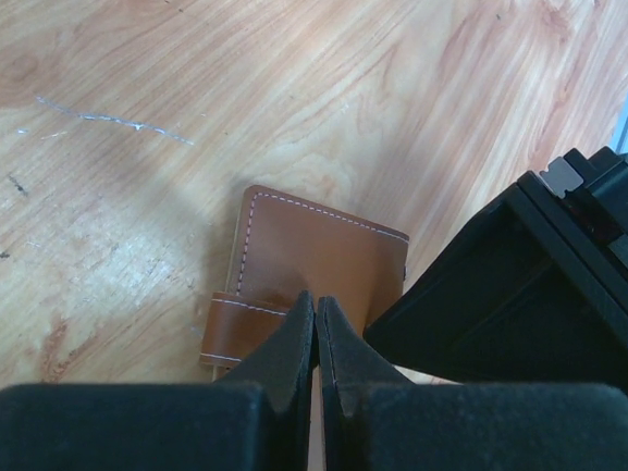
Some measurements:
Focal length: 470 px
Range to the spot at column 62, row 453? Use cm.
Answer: 3.1 cm.
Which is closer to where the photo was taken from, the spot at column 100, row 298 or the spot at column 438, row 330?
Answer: The spot at column 100, row 298.
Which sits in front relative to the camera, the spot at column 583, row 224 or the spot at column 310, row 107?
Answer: The spot at column 583, row 224.
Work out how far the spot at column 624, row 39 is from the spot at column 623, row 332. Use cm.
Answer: 41.0 cm.
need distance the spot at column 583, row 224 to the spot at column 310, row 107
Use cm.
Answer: 10.8 cm.
